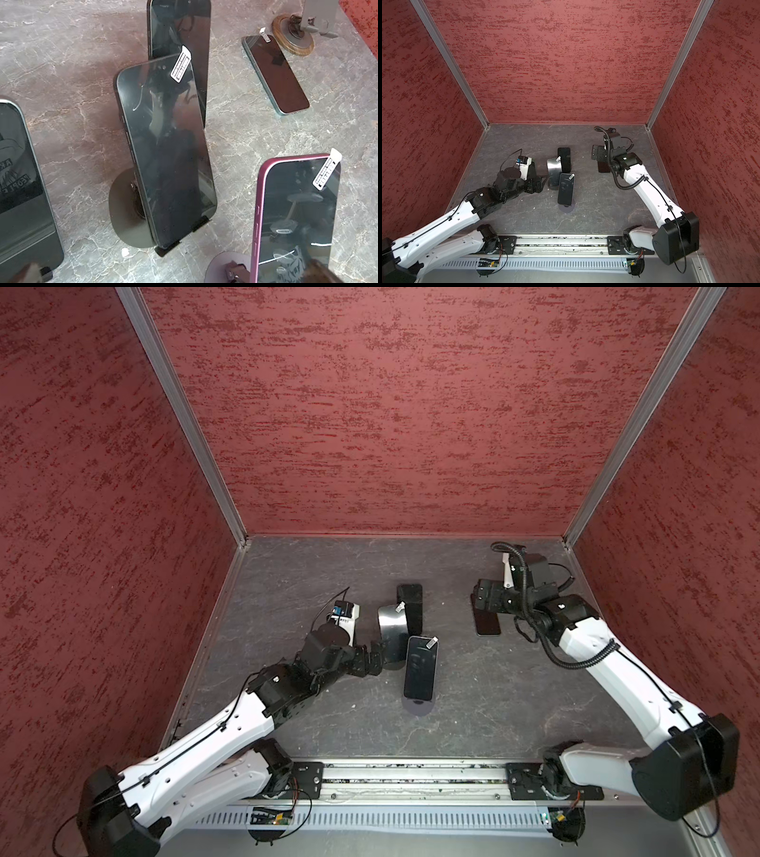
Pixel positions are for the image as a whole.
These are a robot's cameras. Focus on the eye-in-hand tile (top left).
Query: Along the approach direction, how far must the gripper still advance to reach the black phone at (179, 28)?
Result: Approximately 209 mm.
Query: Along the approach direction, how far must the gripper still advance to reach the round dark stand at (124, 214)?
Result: Approximately 149 mm.
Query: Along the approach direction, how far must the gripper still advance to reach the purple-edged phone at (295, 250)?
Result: Approximately 76 mm.
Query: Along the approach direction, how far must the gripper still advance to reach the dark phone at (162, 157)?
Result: Approximately 120 mm.
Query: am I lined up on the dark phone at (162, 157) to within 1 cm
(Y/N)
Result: N
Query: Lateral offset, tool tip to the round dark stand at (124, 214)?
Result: 47 mm left or so.
